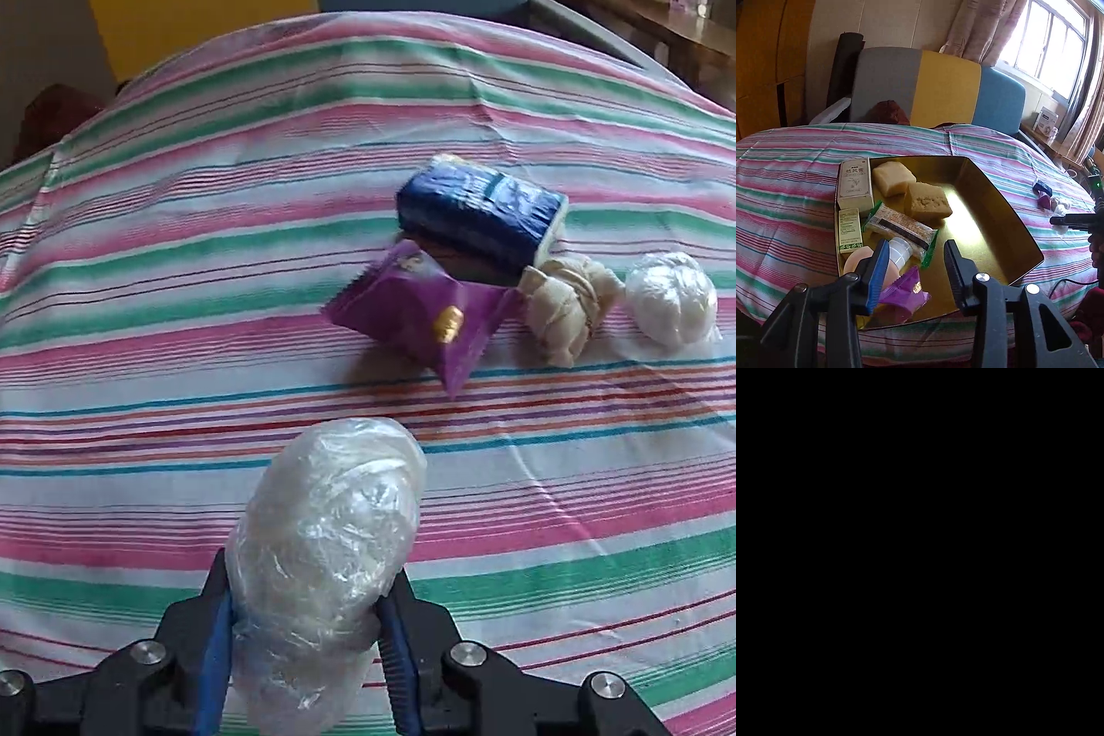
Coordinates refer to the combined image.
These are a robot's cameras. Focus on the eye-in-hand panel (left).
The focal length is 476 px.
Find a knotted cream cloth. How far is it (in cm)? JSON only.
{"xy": [565, 305], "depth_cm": 15.8}
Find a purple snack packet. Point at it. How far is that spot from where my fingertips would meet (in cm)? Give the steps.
Where the fingertips would meet: pixel (309, 568), depth ≈ 12.9 cm
Purple snack packet: pixel (420, 308), depth ≈ 16.2 cm
Ahead = object depth - fingertip depth = 16.2 - 12.9 = 3.3 cm
Right of the fingertips ≈ 4.0 cm
Down from the fingertips ≈ -8.3 cm
Total distance = √(ahead² + right² + down²) = √(3.3² + 4.0² + (-8.3)²) = 9.8 cm
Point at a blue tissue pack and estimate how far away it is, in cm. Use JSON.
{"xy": [481, 210], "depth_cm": 18.6}
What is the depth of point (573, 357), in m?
0.169
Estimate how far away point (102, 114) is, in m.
0.320
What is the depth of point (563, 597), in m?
0.135
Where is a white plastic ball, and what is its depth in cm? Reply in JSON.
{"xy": [670, 298], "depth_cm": 13.9}
